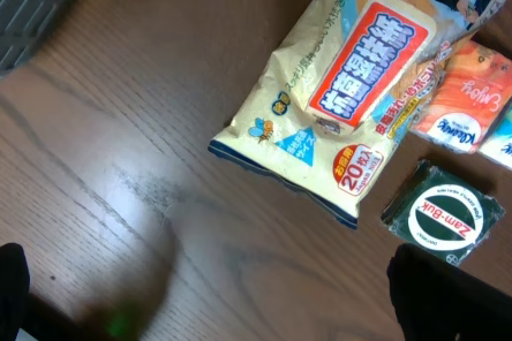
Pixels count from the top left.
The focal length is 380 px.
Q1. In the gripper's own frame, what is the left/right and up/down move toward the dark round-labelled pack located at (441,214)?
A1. It's 18.4 centimeters to the right and 11.0 centimeters down in the gripper's frame.

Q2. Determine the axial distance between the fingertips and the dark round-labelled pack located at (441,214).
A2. 16.1 centimeters ahead.

